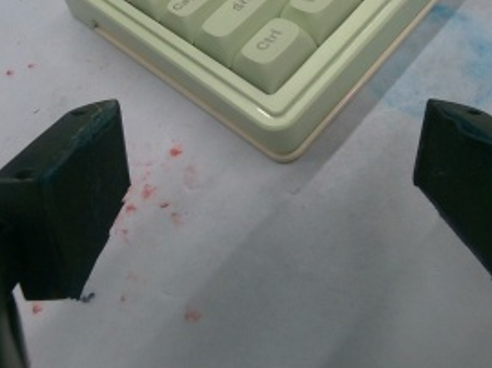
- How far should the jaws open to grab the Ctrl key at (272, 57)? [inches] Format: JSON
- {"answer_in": 0.9}
